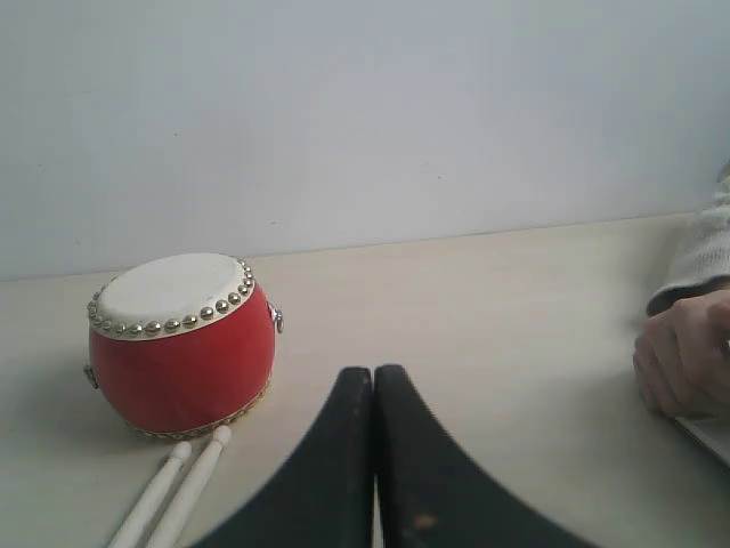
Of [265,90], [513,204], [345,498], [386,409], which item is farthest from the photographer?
[513,204]

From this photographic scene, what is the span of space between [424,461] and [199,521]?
0.33 m

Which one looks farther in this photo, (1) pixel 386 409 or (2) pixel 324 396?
(2) pixel 324 396

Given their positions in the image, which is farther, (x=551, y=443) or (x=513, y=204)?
(x=513, y=204)

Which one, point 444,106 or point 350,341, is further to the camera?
point 444,106

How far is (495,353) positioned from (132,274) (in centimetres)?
30.3

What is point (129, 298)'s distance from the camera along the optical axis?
1.272ft

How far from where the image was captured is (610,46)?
0.58 m

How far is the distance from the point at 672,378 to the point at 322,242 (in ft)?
1.38

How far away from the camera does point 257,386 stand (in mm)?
424

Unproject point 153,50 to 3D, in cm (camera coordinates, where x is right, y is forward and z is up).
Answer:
(-20.4, 55.0, 19.5)

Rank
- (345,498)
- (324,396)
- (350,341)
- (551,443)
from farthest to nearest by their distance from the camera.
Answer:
(350,341), (324,396), (551,443), (345,498)

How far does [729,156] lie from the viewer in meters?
0.65

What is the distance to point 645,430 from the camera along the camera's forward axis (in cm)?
39.1

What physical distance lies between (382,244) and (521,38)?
27.8 cm

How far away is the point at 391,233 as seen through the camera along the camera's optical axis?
2.228ft

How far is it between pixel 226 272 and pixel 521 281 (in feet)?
1.05

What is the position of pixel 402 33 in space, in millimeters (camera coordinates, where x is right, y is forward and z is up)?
(37, 557, 216)

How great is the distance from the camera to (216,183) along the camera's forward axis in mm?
625

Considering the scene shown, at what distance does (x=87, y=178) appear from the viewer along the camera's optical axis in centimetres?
61.2

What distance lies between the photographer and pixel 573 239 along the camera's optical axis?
26.56 inches

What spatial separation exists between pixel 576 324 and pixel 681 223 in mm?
279

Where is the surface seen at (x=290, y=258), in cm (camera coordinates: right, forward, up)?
(-9.0, 68.8, -0.8)
